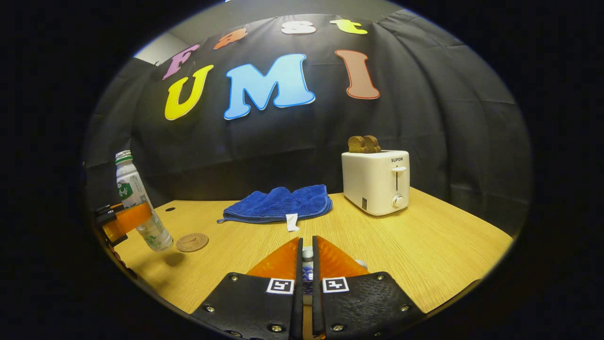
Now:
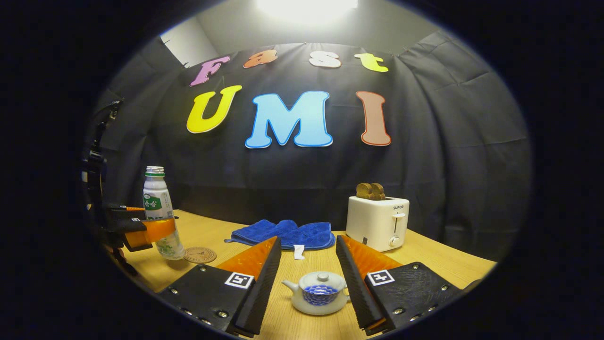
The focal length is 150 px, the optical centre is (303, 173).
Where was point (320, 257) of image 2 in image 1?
[316, 226]
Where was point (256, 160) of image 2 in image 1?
[237, 130]
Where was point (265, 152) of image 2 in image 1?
[245, 120]
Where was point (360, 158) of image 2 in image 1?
[348, 114]
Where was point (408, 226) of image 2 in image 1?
[411, 184]
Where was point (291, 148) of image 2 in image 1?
[272, 111]
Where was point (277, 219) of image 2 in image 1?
[269, 188]
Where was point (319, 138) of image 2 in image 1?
[300, 96]
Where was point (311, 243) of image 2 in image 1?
[305, 211]
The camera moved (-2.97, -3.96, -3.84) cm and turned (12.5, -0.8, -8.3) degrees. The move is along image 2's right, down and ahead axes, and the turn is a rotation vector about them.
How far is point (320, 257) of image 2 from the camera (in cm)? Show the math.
In image 1: (316, 226)
Lens distortion: too large to triangulate
Depth ~ 31.4 cm
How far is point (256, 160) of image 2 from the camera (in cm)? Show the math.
In image 1: (237, 130)
Lens distortion: too large to triangulate
Depth ~ 56.9 cm
